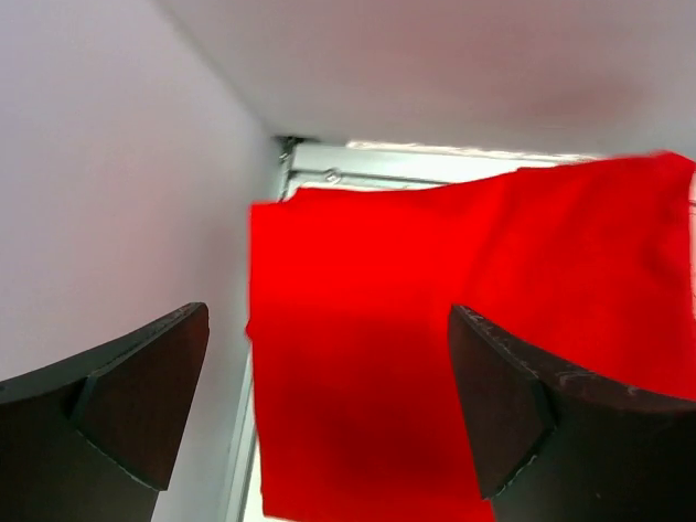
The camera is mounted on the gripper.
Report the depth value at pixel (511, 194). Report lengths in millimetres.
It's 275 millimetres away.
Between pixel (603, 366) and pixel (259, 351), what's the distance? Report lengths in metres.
It comes to 0.208 metres.
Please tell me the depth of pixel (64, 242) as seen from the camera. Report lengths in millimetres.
184 millimetres, roughly.
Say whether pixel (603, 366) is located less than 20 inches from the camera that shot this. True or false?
True.
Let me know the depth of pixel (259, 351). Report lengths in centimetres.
Approximately 29.3 centimetres.
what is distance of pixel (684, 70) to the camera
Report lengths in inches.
It's about 8.0 inches away.
